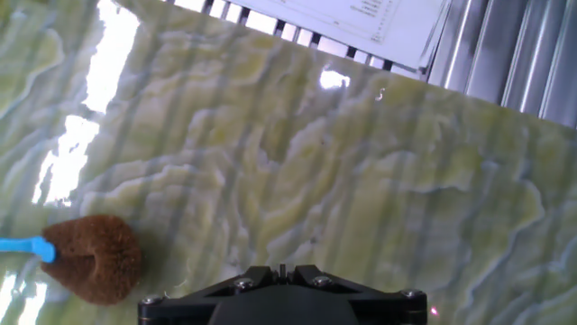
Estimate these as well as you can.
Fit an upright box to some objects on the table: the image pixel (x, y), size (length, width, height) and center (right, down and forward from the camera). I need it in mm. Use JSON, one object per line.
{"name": "brown scrub brush", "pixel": [98, 258], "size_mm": [91, 77, 44], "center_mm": [-179, 90, 386]}

